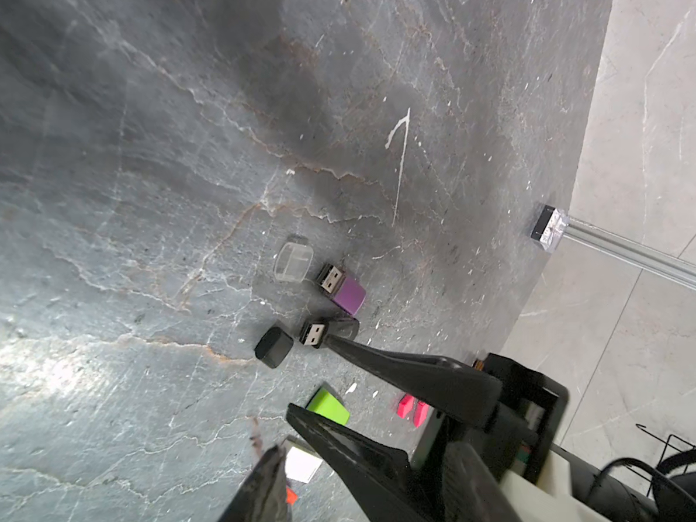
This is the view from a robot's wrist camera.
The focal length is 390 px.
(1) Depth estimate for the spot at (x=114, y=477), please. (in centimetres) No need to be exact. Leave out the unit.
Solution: 16
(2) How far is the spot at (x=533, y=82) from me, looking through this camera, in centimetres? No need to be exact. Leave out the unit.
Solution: 35
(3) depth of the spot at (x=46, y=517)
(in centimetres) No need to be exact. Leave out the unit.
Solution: 15
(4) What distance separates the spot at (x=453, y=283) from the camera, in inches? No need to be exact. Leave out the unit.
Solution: 16
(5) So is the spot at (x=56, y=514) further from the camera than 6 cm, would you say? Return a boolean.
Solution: true
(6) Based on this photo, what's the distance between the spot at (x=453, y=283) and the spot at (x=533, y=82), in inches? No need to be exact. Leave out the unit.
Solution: 8
